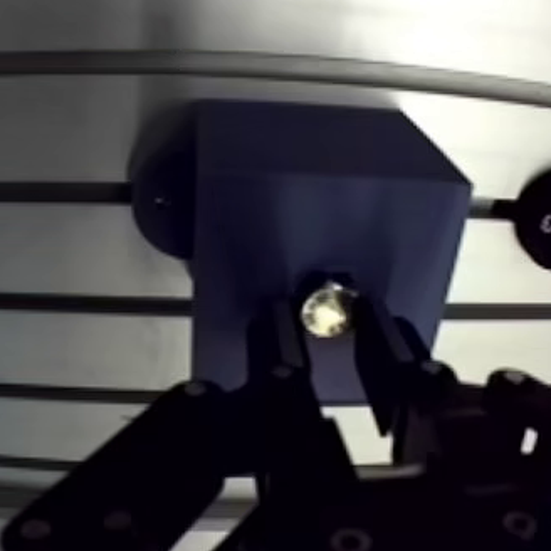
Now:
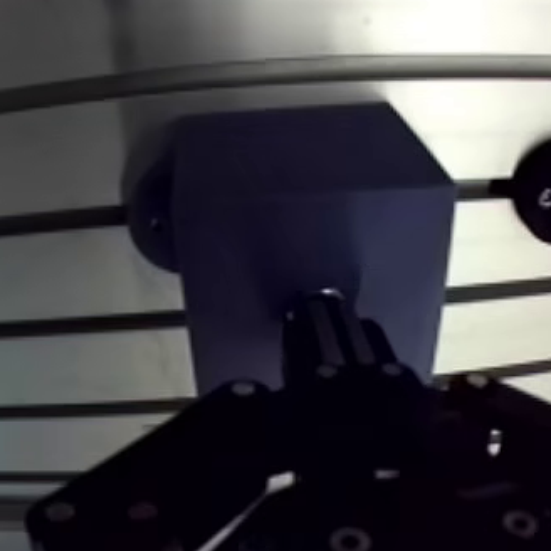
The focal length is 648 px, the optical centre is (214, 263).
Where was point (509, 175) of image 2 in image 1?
[514, 197]
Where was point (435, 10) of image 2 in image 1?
[464, 30]
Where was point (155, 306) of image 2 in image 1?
[154, 292]
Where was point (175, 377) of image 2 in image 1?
[164, 367]
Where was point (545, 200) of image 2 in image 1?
[546, 226]
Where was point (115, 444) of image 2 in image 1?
[94, 439]
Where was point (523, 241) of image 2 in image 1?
[520, 264]
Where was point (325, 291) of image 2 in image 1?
moved
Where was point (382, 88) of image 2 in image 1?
[397, 97]
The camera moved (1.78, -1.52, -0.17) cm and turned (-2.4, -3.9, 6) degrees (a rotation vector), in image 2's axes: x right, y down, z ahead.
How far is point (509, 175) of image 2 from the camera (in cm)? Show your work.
In image 1: (514, 197)
Lens distortion: too large to triangulate
Depth by eye ≈ 23.3 cm
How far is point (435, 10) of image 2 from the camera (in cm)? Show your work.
In image 1: (464, 30)
Lens distortion: too large to triangulate
Depth by eye ≈ 19.9 cm
